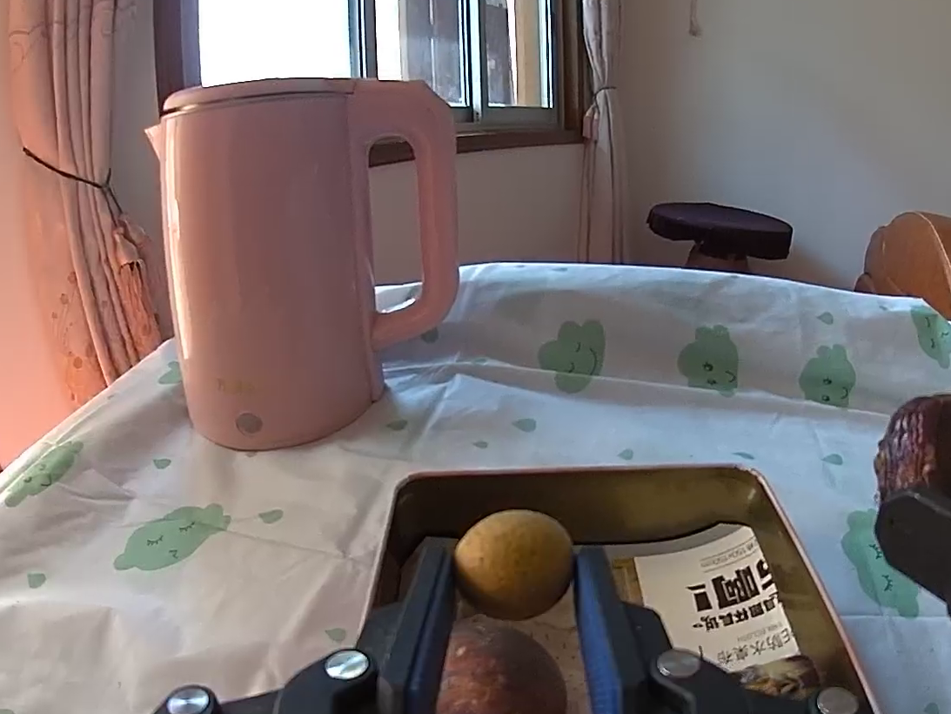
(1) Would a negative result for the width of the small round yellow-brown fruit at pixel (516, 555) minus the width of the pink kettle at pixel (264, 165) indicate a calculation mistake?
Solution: no
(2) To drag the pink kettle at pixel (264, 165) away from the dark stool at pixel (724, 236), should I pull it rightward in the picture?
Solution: no
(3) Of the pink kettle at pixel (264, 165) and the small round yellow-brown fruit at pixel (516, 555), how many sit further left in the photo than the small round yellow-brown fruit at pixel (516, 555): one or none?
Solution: one
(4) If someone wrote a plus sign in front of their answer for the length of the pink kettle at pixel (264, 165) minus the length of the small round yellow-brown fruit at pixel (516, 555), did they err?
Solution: no
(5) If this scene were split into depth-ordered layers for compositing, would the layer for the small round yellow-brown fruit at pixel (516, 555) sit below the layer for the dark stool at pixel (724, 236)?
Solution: no
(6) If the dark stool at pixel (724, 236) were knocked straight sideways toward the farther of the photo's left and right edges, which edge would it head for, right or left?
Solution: left
